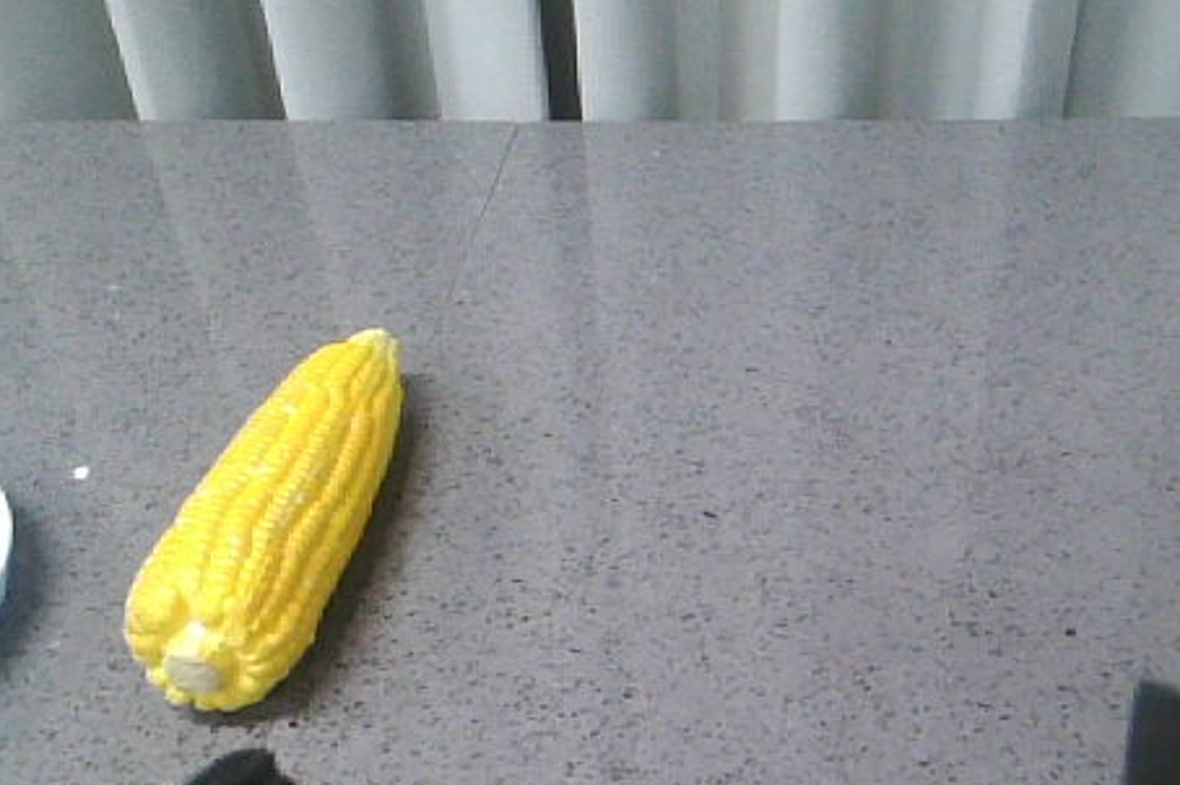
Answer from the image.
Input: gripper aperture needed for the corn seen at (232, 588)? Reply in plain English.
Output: The physical width of the corn seen at (232, 588) comes out to 0.047m.
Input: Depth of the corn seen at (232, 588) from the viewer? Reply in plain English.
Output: From the viewpoint of this photo, the corn seen at (232, 588) is 0.353m away.
